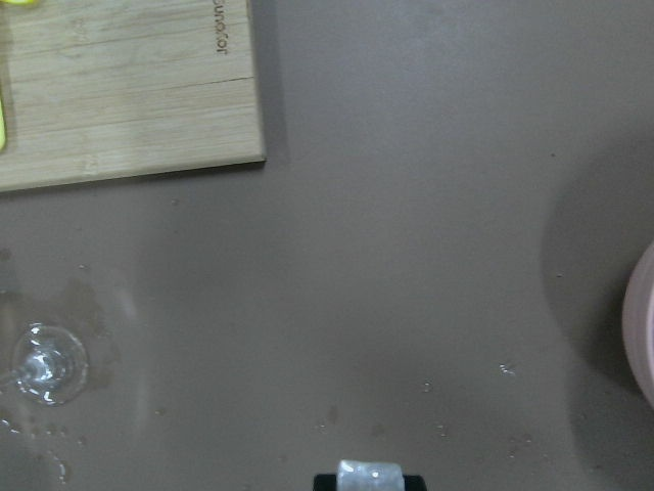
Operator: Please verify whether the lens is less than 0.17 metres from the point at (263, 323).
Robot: no
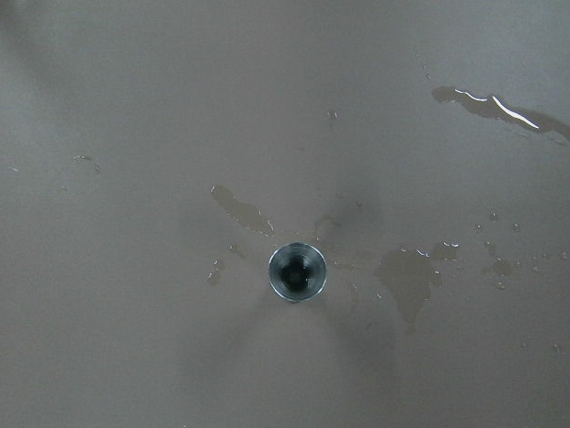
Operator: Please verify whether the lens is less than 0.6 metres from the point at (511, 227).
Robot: yes
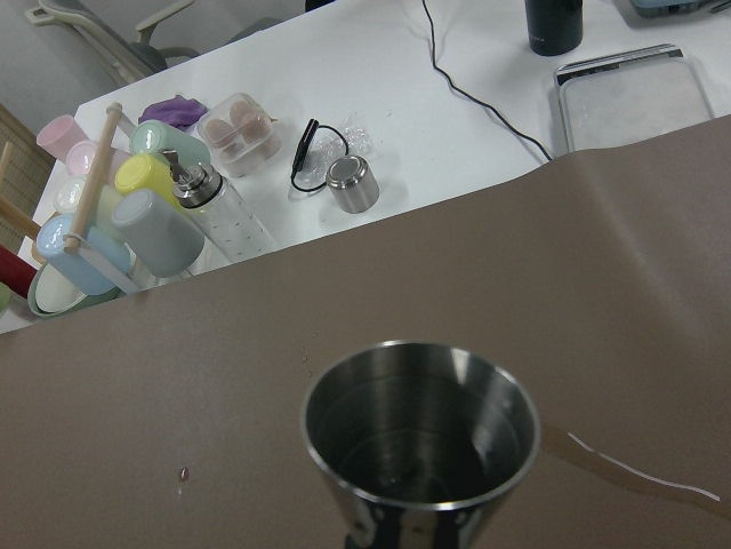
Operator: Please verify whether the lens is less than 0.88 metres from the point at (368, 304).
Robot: yes
